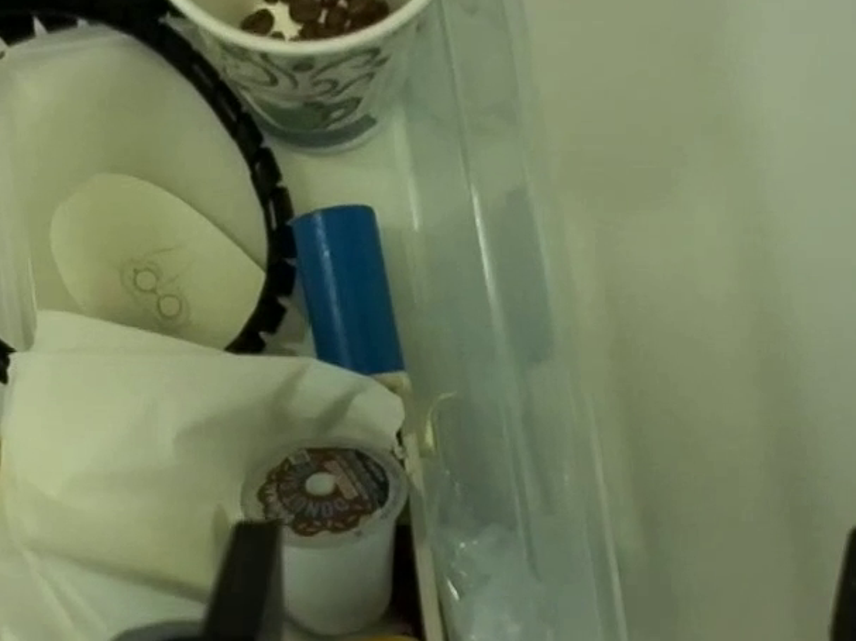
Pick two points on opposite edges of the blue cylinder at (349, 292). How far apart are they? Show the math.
True size ≈ 2.9 cm
Edges: (305, 301), (388, 285)
Size in the image = √((388 − 305)² + (301 − 285)²) = 85 px
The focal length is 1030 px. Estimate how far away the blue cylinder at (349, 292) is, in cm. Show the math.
Depth = focal length × true size ÷ size in the image = 1030 × 2.9 ÷ 85 = 35.1 cm
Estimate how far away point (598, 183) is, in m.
0.378
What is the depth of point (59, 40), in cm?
37.8
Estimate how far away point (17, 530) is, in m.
0.301
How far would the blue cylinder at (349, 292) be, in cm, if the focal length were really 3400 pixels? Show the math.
Depth = focal length × true size ÷ size in the image = 3400 × 2.9 ÷ 85 = 116.0 cm
